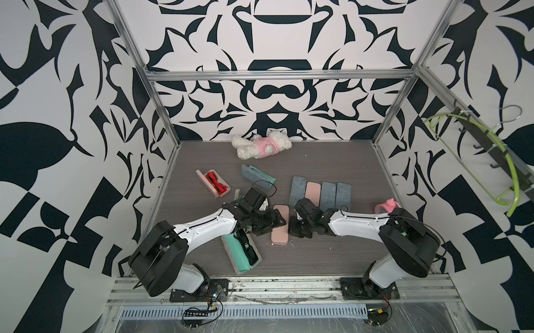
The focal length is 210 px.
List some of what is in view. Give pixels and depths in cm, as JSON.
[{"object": "empty grey teal case", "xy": [259, 177], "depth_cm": 97.4}, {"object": "white pink plush toy", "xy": [258, 146], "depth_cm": 107.8}, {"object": "pink case red glasses", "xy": [219, 187], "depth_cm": 101.7}]
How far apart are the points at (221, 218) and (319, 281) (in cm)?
47.7
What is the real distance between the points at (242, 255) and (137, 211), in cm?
50.0
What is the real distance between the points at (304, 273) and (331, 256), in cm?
13.2
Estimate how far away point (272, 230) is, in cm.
84.9
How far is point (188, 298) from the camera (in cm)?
72.9
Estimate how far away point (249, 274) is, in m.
0.79
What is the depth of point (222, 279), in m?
0.77
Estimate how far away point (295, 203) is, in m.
0.76
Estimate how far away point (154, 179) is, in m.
1.03
